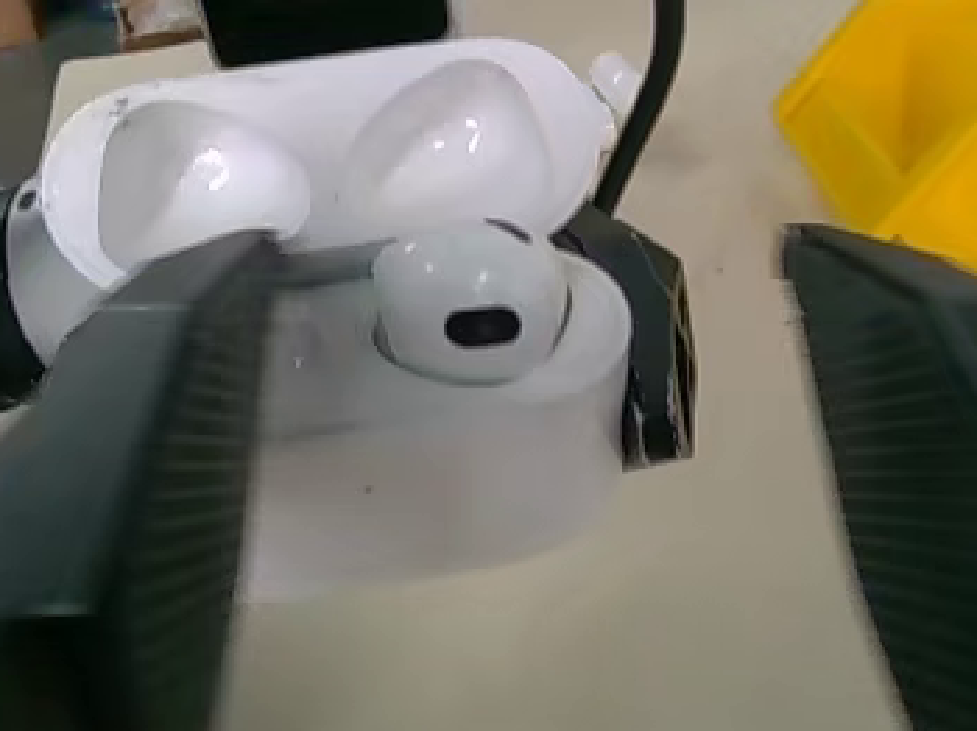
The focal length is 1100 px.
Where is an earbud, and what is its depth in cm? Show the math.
Location: (473, 297)
Endpoints: (465, 228), (479, 383)
Apparent size = √((479 − 465)² + (383 − 228)²) = 156 px
Actual size ≈ 1.6 cm
Depth = focal length × actual size ÷ apparent size = 1100 × 1.6 ÷ 156 = 11.3 cm
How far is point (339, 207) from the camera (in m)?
0.121
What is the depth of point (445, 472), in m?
0.115
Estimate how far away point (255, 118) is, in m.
0.127
